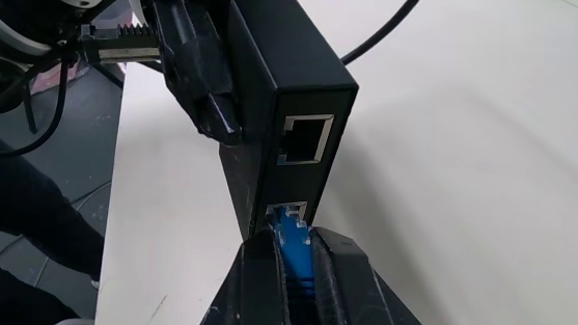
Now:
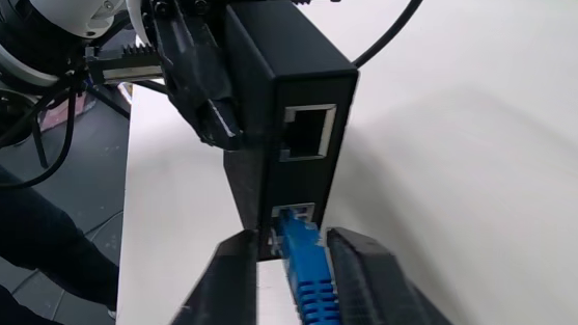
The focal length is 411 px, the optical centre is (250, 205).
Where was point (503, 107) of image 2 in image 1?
[493, 110]
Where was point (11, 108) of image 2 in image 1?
[1, 75]
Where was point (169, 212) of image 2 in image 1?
[157, 190]
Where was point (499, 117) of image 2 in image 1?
[487, 120]
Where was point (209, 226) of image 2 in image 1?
[195, 208]
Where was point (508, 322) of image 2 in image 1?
[475, 321]
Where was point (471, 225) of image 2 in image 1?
[450, 225]
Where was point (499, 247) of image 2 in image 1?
[474, 248]
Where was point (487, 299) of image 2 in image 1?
[457, 298]
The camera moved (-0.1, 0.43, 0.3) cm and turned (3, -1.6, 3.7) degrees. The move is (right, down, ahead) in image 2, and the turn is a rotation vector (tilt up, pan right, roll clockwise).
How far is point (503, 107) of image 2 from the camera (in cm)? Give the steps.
Same point in image 1: (493, 110)
Lens distortion: small
With the camera's turn undone = (493, 110) rotated by (-3, 1.6, -3.7) degrees = (500, 115)
Parallax in y = 115 − 107 = 8 px, too small to triangulate
Estimated depth ≈ 24.6 cm
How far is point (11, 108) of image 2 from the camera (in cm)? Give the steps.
Same point in image 1: (1, 75)
Lens distortion: small
With the camera's turn undone = (1, 75) rotated by (-3, 1.6, -3.7) degrees = (13, 116)
Parallax in y = 116 − 108 = 8 px, too small to triangulate
Estimated depth ≈ 25.8 cm
